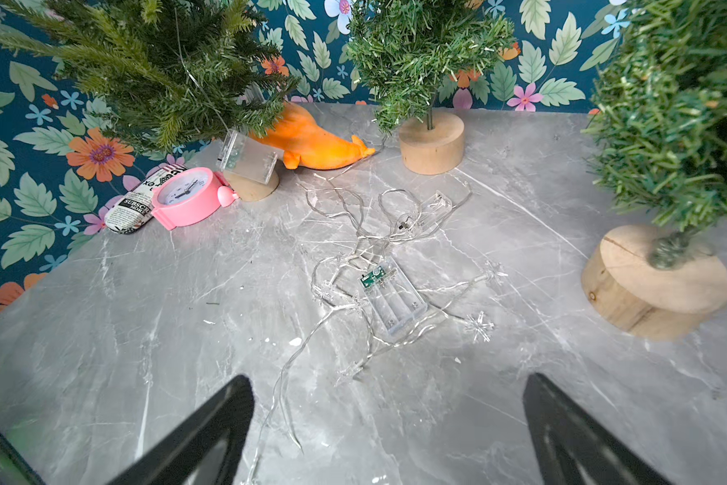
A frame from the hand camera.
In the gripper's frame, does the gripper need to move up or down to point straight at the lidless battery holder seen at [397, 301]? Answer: down
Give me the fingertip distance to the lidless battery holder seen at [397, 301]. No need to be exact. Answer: roughly 23 centimetres
